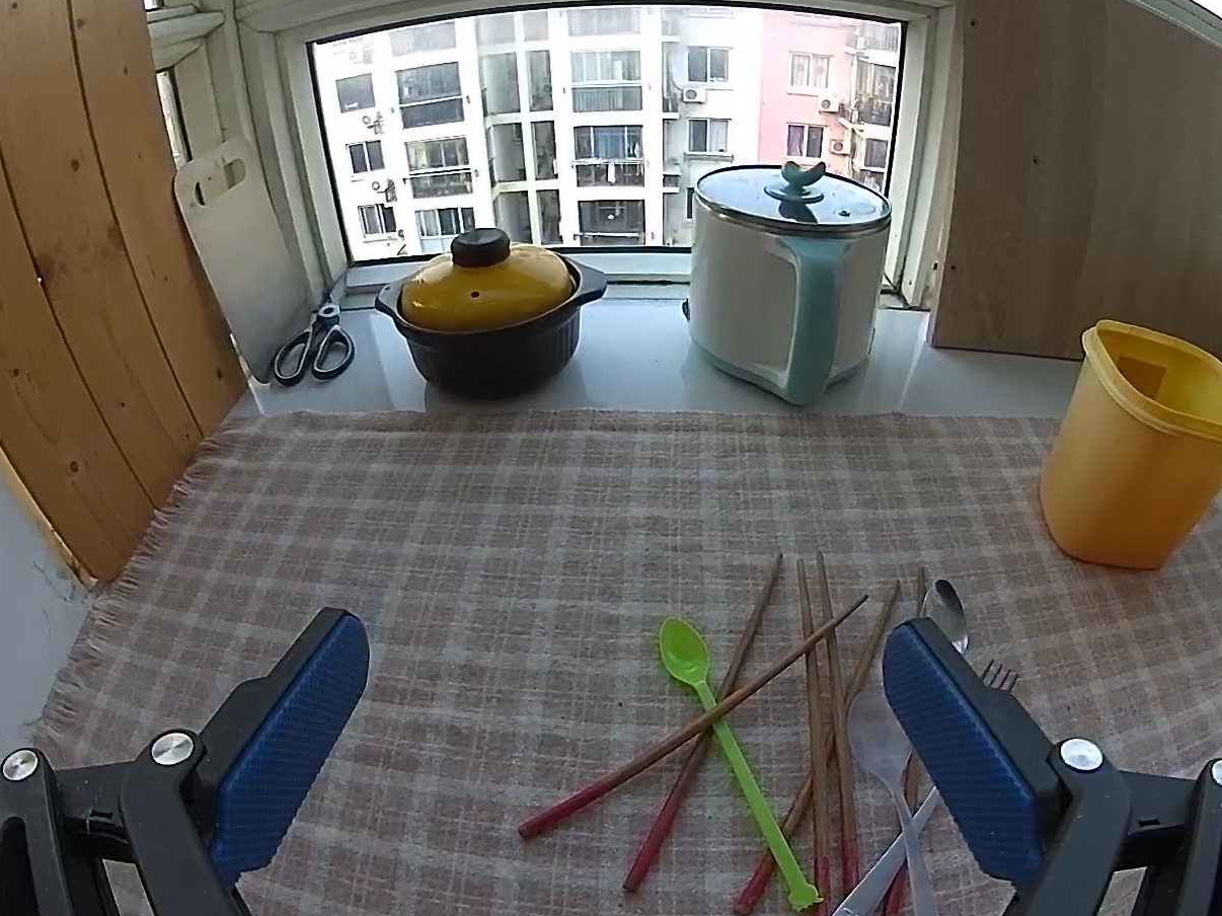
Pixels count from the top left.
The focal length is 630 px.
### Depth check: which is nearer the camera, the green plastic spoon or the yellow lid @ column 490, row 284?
the green plastic spoon

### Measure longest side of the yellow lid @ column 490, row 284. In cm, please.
about 14.2 cm

